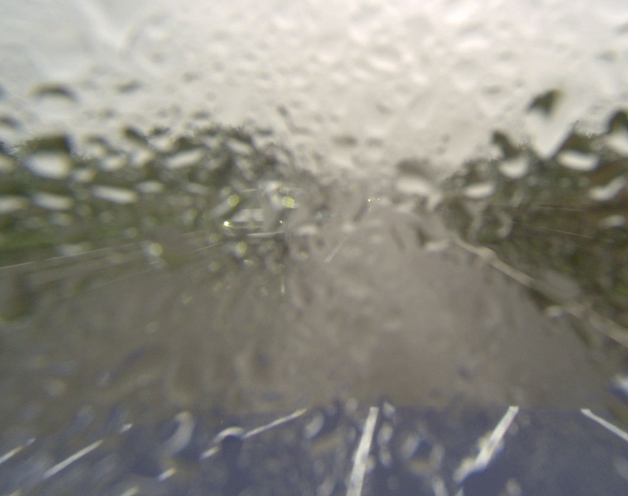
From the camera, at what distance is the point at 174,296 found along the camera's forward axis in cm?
777

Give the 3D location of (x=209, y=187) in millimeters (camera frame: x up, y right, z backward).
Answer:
(7486, -12010, -51314)

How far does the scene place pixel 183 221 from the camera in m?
34.2

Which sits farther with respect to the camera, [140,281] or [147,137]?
[147,137]

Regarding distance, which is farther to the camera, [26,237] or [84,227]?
[84,227]

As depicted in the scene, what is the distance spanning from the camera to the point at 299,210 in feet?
42.2

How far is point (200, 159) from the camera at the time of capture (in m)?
55.1

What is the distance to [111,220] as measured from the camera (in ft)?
90.8

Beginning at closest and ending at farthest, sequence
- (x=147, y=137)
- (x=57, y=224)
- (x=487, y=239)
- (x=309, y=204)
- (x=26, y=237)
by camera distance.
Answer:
(x=487, y=239) < (x=309, y=204) < (x=26, y=237) < (x=57, y=224) < (x=147, y=137)

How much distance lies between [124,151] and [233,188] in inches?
663

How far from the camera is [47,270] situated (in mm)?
12304

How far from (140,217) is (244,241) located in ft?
68.8

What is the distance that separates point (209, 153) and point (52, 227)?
33503 mm

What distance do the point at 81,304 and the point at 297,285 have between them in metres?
3.52

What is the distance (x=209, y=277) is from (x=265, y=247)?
9.06ft

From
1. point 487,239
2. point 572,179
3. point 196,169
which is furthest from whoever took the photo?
point 572,179

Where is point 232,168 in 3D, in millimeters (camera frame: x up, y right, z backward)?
(10889, -10449, -56938)

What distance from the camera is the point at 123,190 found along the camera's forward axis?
3328 centimetres

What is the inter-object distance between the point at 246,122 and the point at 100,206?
145 ft

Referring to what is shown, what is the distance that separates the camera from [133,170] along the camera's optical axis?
35252 millimetres

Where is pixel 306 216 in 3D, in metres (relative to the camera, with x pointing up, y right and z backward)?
(1.18, -0.15, -14.88)

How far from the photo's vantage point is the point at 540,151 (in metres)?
68.9

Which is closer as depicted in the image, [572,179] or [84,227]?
[84,227]
